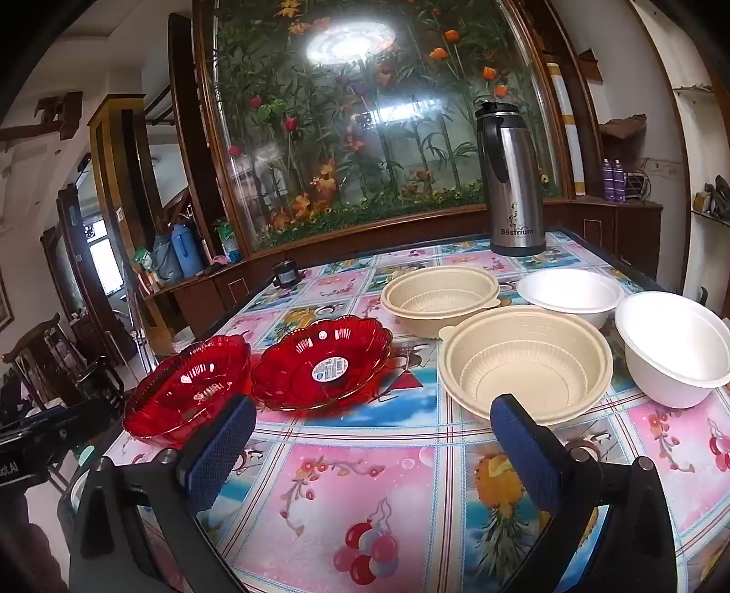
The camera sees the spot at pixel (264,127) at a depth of 1200 mm.
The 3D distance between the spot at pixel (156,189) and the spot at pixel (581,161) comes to 3039 mm.
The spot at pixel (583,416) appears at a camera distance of 166 mm.
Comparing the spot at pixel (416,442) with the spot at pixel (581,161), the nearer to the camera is the spot at pixel (416,442).
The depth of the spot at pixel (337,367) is 314 mm.
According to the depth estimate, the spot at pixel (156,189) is 1651 mm from the camera.
